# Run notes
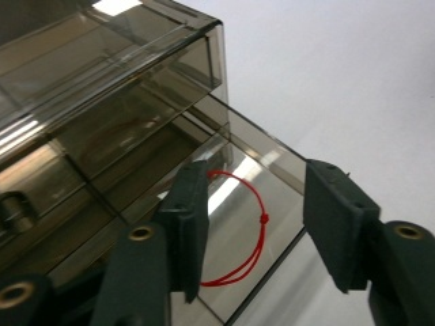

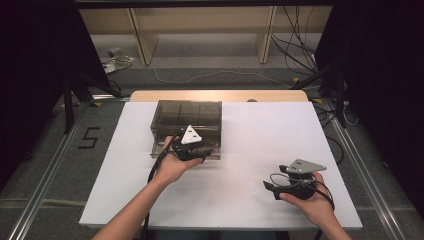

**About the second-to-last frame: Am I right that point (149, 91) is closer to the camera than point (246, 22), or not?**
yes

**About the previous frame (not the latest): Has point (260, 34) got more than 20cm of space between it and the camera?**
yes

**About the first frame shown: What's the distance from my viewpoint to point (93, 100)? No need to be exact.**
10cm

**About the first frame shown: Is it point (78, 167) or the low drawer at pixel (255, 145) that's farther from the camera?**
the low drawer at pixel (255, 145)

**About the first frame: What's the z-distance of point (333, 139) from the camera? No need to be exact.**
22cm

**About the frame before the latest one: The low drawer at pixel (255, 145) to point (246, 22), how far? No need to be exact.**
22cm

